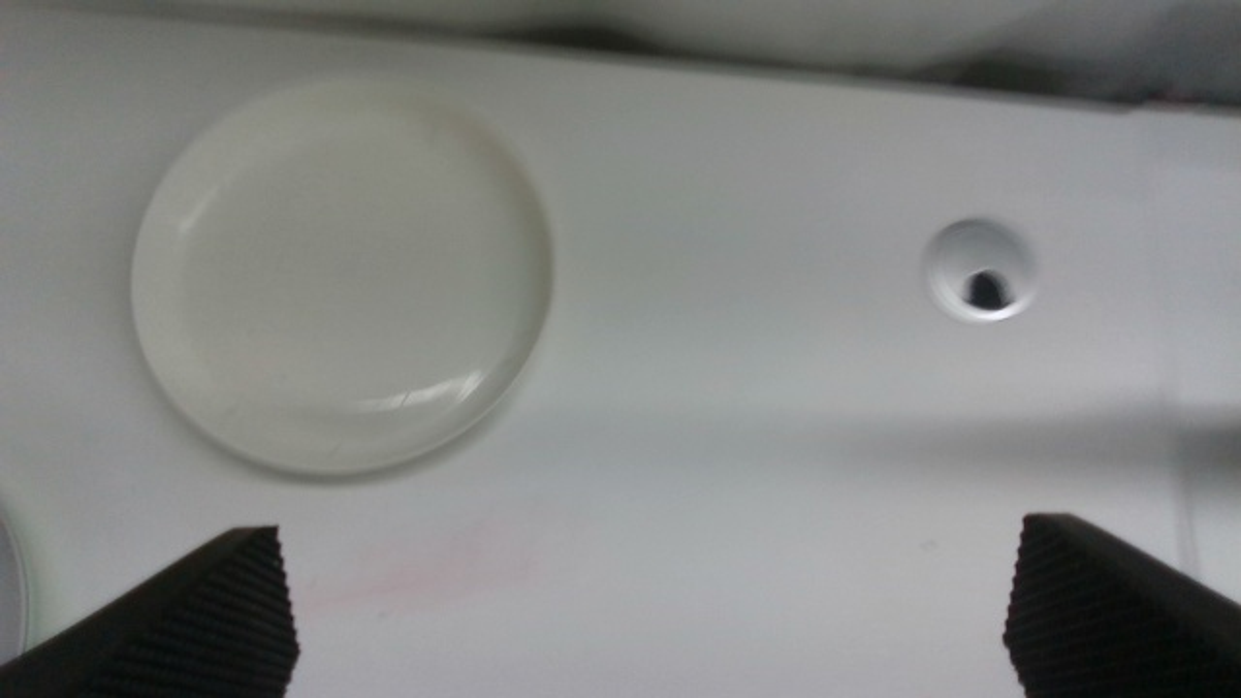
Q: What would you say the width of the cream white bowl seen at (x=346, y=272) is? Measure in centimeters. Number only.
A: 19.3
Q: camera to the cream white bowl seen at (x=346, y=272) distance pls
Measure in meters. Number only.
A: 0.417
